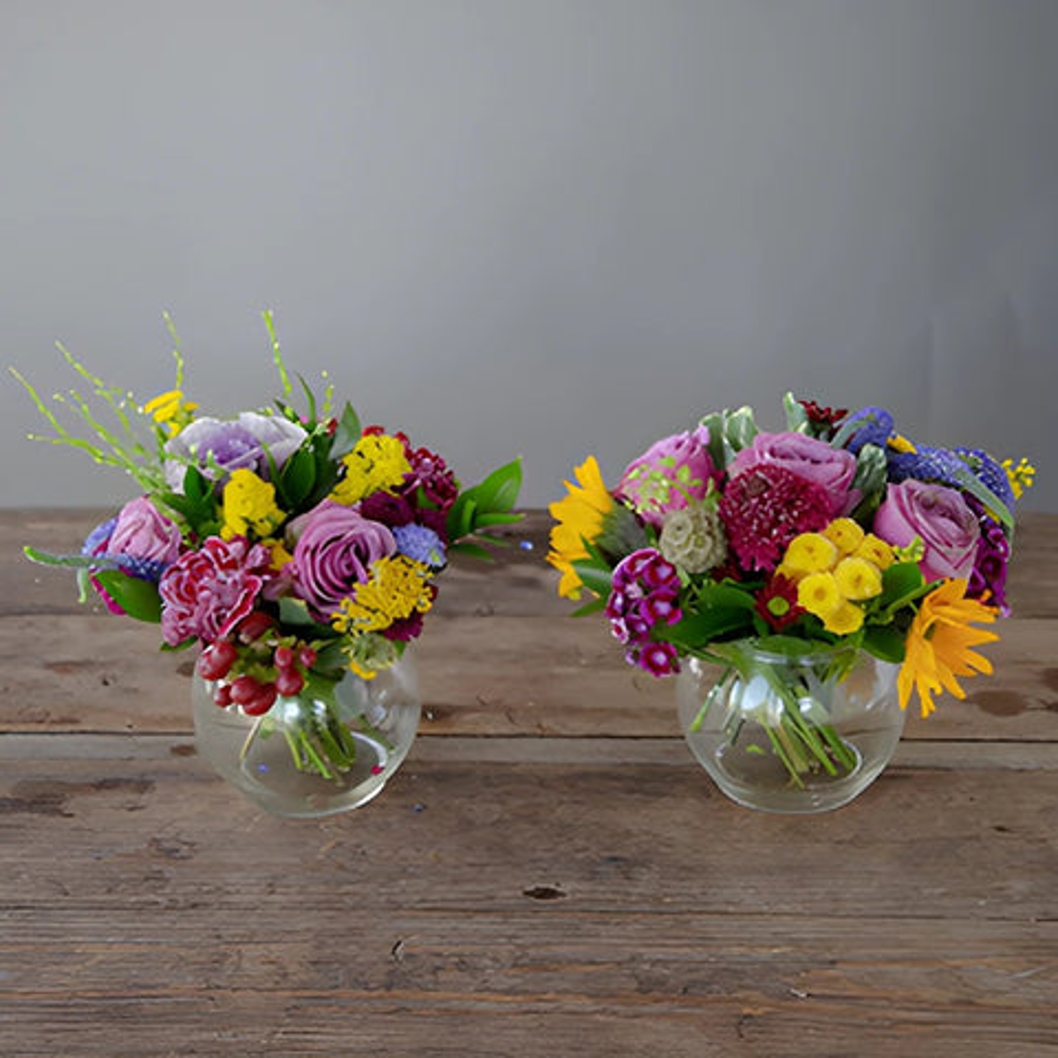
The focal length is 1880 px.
Prompt: Find the real distance, not the image one, between the clear glass vase seen at (x=314, y=741) and pixel (x=576, y=684). Measure in mm. Tell me briefly.
Response: I get 233 millimeters.

Prompt: Say the depth of the yellow flower seen at (x=578, y=523). Measure in mm. Tell me briefly.
Response: Somewhere near 1048 millimeters.

Prompt: What is the distance between the camera and the pink carnation seen at (x=212, y=589), in mm? Tell me briefly.
Response: Depth: 994 millimeters.

Prompt: Is it more than 2000 millimeters from the camera to the purple rose seen at (x=232, y=446)?
Response: nope

Prompt: depth from camera for the flower arrangement seen at (x=274, y=538)
Measure in mm. Tell me briefly.
Response: Close to 1029 millimeters.

Prompt: How far away from the viewer does pixel (x=258, y=748) sit, in mm? Tell me briefly.
Response: Roughly 1079 millimeters.

Prompt: how far away is the clear glass vase seen at (x=314, y=741) from the camera in this shot
Measure in mm. Tell me briefly.
Response: Roughly 1083 millimeters from the viewpoint.

